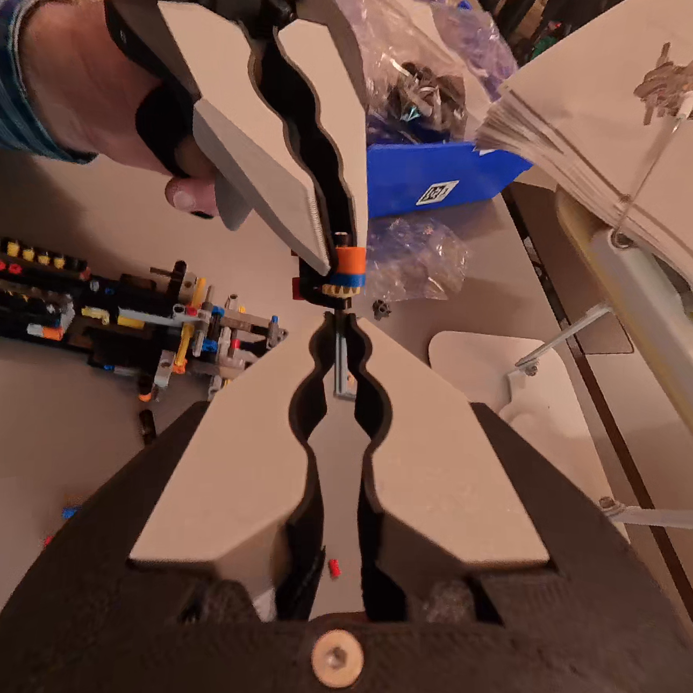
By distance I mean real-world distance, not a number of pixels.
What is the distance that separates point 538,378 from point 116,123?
390 mm

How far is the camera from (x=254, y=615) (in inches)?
2.18

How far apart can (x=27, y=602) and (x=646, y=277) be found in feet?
0.904

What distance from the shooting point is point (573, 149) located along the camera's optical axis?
273 millimetres

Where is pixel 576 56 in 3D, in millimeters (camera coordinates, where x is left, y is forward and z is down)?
(-156, 302, -196)

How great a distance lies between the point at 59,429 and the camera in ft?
0.808

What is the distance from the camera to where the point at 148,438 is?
0.258 metres

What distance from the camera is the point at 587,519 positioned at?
70 mm

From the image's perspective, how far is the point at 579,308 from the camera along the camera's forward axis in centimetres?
51.4

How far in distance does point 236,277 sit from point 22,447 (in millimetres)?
179

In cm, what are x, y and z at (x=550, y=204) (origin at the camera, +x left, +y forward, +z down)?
(-27.9, 60.0, -19.2)

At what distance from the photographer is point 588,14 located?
197.1 centimetres

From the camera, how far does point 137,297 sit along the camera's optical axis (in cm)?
26.8

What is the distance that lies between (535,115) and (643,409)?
1.143ft

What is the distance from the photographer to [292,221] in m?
0.138

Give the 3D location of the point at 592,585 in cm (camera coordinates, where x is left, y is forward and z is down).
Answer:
(-3.5, 6.0, 3.4)

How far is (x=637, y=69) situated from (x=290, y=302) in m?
0.276

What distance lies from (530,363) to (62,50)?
379 millimetres
